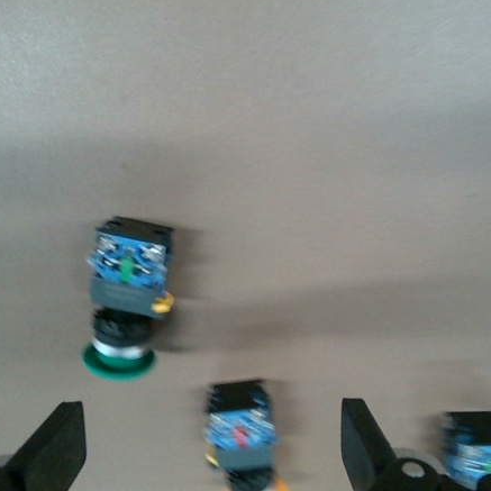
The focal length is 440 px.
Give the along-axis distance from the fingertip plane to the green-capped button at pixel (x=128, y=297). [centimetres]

About 4.9 centimetres.

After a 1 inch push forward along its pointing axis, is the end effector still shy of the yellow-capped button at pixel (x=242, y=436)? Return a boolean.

True

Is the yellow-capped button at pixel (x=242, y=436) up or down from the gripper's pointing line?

Down.

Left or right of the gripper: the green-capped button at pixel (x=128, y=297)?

Left.

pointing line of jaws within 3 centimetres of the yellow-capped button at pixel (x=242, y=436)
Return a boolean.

False

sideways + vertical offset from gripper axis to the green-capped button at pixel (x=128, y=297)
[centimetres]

Left by 4.5 centimetres / up by 3.3 centimetres.

